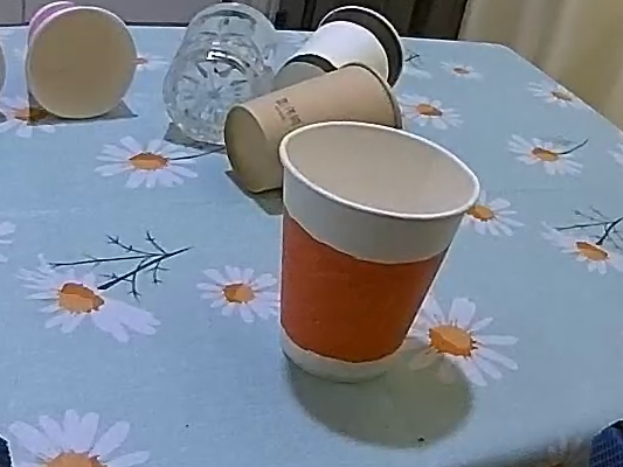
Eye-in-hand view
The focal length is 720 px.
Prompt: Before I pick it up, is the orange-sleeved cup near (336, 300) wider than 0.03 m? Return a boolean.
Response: True

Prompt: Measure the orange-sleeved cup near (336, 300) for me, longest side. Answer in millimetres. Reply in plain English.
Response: Physically, the orange-sleeved cup near (336, 300) is about 105 mm in length.

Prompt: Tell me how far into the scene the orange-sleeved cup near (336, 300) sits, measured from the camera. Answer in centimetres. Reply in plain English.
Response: The depth of the orange-sleeved cup near (336, 300) is 28 cm.

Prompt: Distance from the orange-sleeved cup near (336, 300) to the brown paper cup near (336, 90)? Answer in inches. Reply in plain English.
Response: The distance of the brown paper cup near (336, 90) from the orange-sleeved cup near (336, 300) is about 7 in.

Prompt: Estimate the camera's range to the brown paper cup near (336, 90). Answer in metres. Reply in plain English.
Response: The brown paper cup near (336, 90) has a depth from the camera of 0.42 m.

